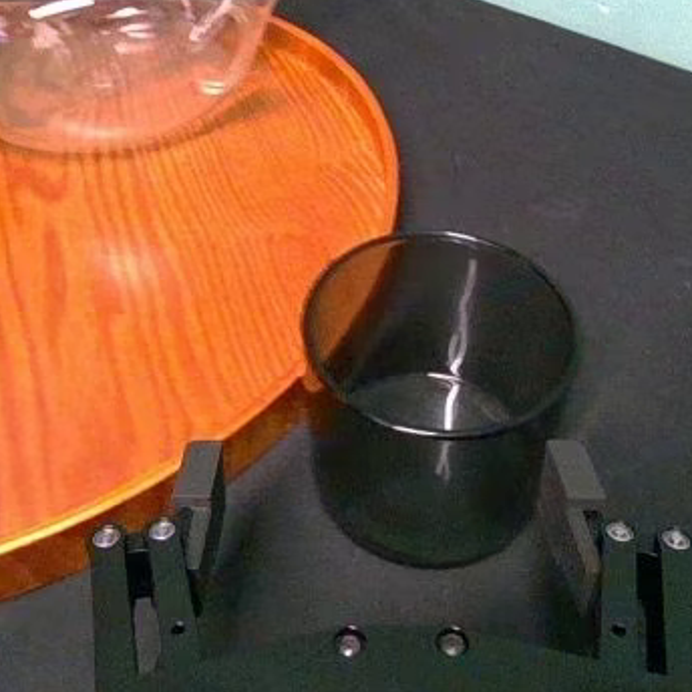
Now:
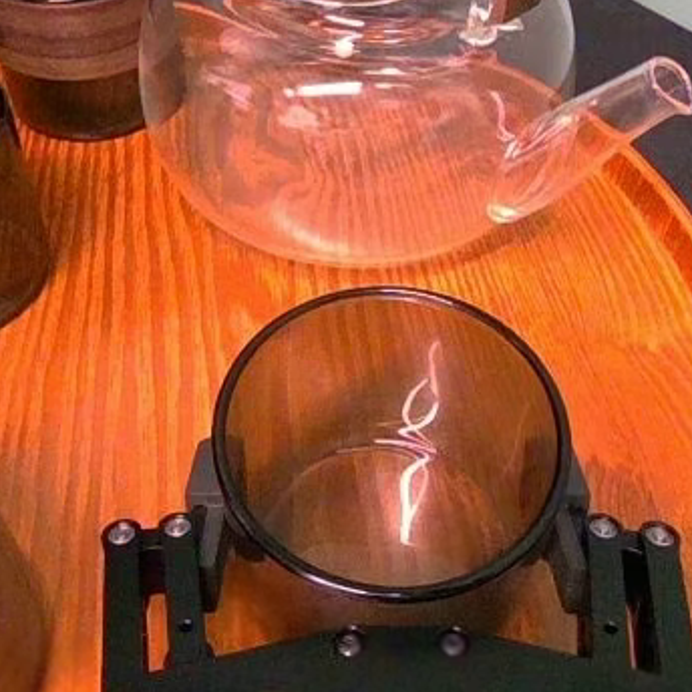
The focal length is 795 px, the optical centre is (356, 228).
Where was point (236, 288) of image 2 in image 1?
[25, 180]
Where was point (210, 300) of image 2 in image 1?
[5, 190]
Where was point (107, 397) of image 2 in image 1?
out of view
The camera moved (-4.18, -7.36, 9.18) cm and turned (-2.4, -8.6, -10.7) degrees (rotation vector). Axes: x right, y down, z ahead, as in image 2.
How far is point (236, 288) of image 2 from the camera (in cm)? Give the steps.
Same point in image 1: (25, 180)
Lens distortion: small
Without the rotation = (25, 180) rotated by (2.4, 8.6, 10.7) degrees = (173, 102)
Shift in y = 102 - 288 = -186 px
Pixels from centre = 102 - 228 = -126 px
Depth = (focal length * move down - pixels from centre * move ahead) / shift = (795 * (-7.36) - (-126) * 9.18) / (-186) = (-5851.2 - (-1156.68)) / (-186) = -4694.52 / (-186) = 25.2 cm
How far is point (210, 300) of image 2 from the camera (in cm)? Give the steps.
Same point in image 1: (5, 190)
Lens distortion: small
Without the rotation = (5, 190) rotated by (2.4, 8.6, 10.7) degrees = (153, 109)
Shift in y = 109 - 300 = -191 px
Pixels from centre = 109 - 228 = -119 px
Depth = (focal length * move down - pixels from centre * move ahead) / shift = (795 * (-7.36) - (-119) * 9.18) / (-191) = (-5851.2 - (-1092.42)) / (-191) = -4758.78 / (-191) = 24.9 cm
